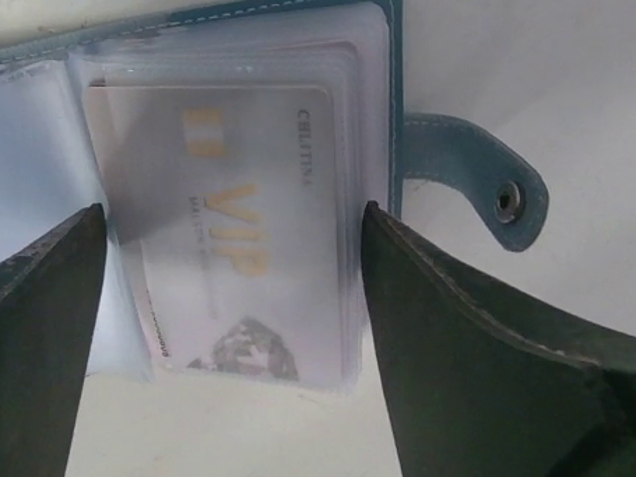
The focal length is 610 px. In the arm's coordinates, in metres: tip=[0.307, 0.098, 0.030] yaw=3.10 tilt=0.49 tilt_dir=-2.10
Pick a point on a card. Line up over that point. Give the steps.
Card: pixel (214, 154)
Where the gripper would land: (232, 219)
Error right in the image ~ -0.006 m
Error up in the image ~ 0.024 m
Image right, in the arm's axes = (cos(yaw), sin(yaw)) = (cos(3.10), sin(3.10)) = (-0.999, 0.042)
Image up, in the arm's axes = (-sin(yaw), cos(yaw)) = (-0.042, -0.999)
Move = error right * image right + error up * image up = -0.006 * (-0.999, 0.042) + 0.024 * (-0.042, -0.999) = (0.005, -0.024) m
Goal = tip + move = (0.307, 0.098) + (0.005, -0.024) = (0.312, 0.074) m
Length of the move = sqrt(0.005**2 + (-0.024)**2) = 0.025 m
Lined up before moving (within 0.02 m)? 0.025 >= 0.02, so no
